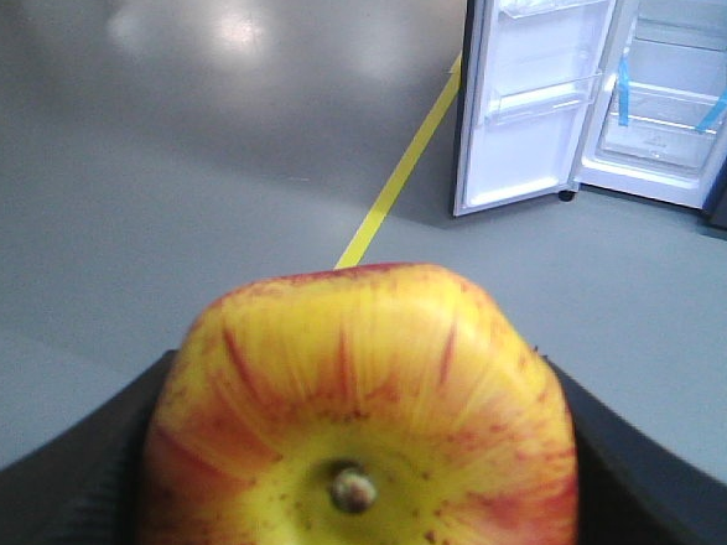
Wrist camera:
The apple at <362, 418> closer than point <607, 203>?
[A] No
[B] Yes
B
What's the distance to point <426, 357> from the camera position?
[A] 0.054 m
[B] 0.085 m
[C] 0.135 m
B
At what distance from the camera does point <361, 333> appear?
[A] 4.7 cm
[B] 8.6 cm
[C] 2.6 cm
B
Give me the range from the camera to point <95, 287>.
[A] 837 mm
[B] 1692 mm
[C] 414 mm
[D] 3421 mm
B
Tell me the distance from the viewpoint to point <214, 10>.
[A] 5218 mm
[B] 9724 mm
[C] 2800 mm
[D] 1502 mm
C
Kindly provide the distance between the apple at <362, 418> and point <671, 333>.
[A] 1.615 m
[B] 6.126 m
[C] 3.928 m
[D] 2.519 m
A
